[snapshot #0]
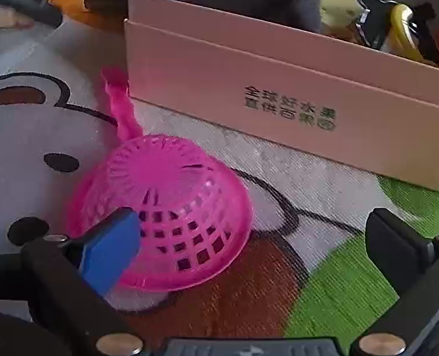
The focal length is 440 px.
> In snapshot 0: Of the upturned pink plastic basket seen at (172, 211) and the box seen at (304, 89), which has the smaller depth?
upturned pink plastic basket
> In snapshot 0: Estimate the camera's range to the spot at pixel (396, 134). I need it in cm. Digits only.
20.6
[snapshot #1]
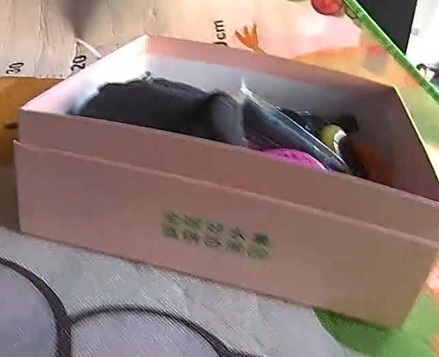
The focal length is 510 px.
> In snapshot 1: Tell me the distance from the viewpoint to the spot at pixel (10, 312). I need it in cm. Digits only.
19.8
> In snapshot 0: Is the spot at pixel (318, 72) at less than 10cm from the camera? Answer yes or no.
No
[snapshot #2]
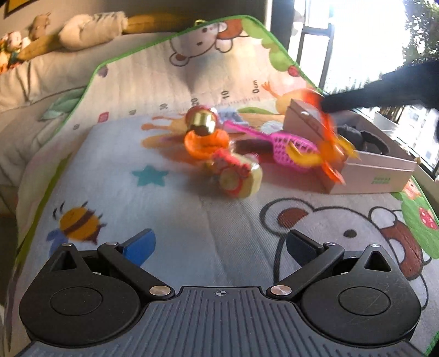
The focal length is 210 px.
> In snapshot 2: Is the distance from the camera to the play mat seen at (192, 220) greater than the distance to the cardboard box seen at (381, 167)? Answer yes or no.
No
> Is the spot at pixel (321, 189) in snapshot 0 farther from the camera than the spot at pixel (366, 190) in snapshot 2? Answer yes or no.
No
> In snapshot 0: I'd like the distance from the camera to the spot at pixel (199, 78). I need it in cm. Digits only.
23.5
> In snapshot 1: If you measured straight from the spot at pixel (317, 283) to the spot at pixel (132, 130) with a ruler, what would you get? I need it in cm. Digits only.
10.6
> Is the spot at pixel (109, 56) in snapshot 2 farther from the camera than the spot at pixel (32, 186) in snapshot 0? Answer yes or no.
Yes
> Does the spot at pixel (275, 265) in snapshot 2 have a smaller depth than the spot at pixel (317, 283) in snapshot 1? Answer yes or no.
Yes
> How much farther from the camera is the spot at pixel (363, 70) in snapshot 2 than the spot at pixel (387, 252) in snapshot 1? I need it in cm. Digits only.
162.9
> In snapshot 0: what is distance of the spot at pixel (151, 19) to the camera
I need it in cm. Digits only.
22.4
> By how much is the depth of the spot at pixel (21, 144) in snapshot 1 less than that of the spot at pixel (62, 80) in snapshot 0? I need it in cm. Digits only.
5.8
